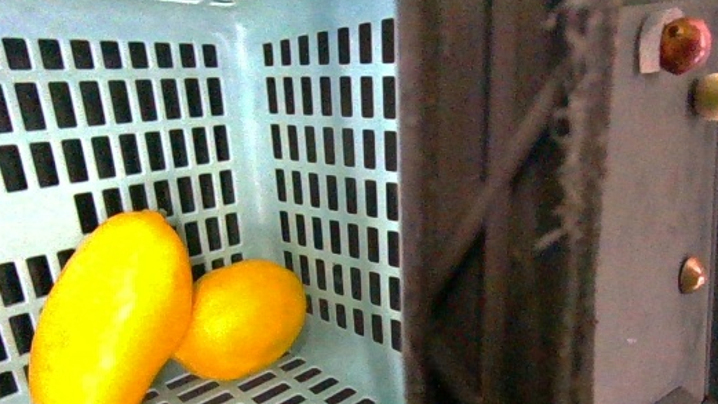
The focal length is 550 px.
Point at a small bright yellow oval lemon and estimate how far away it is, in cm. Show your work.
Pixel: (243, 319)
Endpoints: (226, 381), (263, 260)
Apparent size = √((263 - 226)² + (381 - 260)²) = 127 px
Real size ≈ 7.7 cm
Depth = focal length · real size / apparent size = 550 · 7.7 / 127 = 33.3 cm
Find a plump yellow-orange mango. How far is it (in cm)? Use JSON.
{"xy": [105, 330], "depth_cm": 26.5}
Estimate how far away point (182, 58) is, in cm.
30.5
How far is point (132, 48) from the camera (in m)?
0.285
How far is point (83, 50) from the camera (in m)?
0.269
